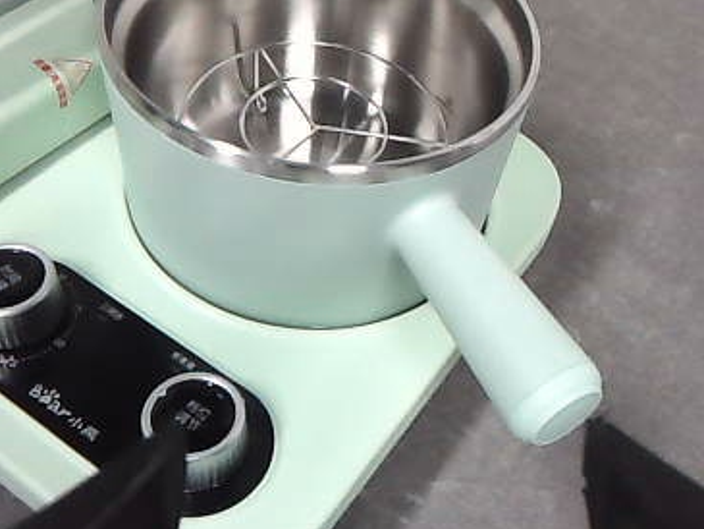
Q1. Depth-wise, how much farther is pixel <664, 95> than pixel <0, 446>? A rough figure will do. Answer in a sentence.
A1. My estimate is 10 in.

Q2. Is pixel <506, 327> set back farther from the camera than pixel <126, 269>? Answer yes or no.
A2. no

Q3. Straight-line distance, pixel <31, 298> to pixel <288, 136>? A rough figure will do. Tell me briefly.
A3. Straight line: 5 in.

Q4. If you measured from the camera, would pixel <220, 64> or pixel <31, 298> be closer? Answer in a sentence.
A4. Pixel <31, 298> is closer.

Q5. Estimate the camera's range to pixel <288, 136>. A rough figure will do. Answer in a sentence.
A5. That's 14 in.

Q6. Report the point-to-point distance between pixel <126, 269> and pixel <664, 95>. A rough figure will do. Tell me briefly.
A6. Close to 14 in.

